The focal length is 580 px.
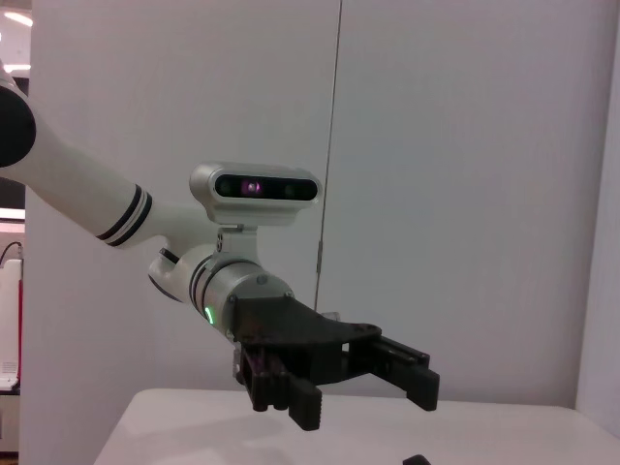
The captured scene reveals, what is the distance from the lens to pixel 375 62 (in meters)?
0.761

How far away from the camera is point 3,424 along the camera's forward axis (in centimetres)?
213.3

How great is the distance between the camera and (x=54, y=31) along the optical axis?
2.428 ft

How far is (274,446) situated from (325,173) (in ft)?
1.134

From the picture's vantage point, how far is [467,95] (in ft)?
2.532

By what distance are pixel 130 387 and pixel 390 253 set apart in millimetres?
398

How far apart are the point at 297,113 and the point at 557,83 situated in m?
0.341

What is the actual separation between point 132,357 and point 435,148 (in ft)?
1.622

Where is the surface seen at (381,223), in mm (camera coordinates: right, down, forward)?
(87, -16, 790)

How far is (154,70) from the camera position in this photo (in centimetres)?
75.0

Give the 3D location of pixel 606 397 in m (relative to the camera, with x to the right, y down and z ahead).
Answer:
(0.357, 0.201, 0.730)

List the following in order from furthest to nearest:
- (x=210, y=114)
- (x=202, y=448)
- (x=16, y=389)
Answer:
1. (x=16, y=389)
2. (x=210, y=114)
3. (x=202, y=448)

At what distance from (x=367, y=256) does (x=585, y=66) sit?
37.5cm

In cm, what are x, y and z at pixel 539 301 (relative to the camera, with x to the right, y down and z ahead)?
(30.3, 9.1, 80.5)

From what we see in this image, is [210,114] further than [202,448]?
Yes

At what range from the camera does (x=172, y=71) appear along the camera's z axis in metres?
0.751

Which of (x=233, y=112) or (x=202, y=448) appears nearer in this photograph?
(x=202, y=448)

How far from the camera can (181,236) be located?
1.562ft

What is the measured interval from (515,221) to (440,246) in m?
0.106

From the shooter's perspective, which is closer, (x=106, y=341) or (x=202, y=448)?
(x=202, y=448)

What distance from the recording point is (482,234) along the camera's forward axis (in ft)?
2.609

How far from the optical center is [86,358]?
796mm

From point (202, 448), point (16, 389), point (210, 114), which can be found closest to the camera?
point (202, 448)
